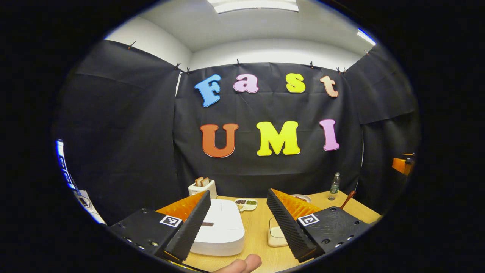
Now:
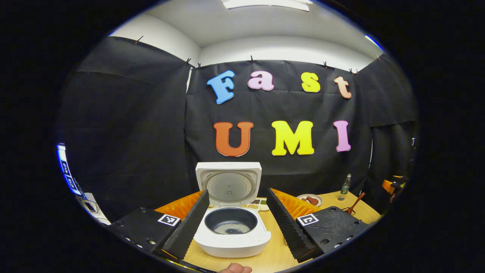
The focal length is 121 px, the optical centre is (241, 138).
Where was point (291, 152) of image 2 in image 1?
[277, 152]
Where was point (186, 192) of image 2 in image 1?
[177, 192]
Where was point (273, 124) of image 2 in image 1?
[258, 125]
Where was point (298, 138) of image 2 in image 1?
[283, 138]
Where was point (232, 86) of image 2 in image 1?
[218, 89]
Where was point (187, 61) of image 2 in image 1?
[176, 66]
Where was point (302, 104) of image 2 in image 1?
[287, 104]
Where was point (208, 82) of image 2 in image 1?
[196, 86]
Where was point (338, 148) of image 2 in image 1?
[325, 147]
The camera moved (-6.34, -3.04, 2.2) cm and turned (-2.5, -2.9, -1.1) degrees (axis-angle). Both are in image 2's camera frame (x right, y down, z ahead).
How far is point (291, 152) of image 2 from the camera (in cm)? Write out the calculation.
In image 1: (277, 152)
Lens distortion: small
Corrected for the turn = (277, 152) rotated by (2.5, 2.9, 1.1) degrees = (283, 148)
Parallax in x = 283 - 291 = -8 px, too small to triangulate
Depth by eye ≈ 81.2 cm
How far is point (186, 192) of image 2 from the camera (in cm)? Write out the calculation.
In image 1: (177, 192)
Lens distortion: too large to triangulate
Depth by eye ≈ 82.5 cm
